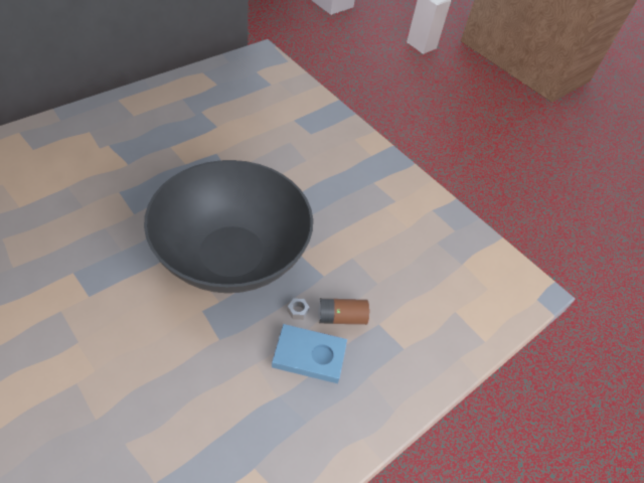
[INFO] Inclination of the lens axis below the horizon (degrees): 51°
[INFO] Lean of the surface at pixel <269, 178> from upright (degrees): 18°
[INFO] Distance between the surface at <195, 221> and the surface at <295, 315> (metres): 0.161 m
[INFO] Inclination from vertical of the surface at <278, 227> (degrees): 47°
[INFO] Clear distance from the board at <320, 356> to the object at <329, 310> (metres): 0.011 m
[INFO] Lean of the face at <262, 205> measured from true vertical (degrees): 42°
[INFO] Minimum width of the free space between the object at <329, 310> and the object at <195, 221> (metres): 0.043 m
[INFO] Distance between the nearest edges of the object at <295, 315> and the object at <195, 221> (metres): 0.028 m
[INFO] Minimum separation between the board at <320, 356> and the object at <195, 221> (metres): 0.042 m
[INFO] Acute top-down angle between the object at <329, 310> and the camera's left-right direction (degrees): 2°
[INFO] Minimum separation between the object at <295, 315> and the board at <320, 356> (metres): 0.014 m
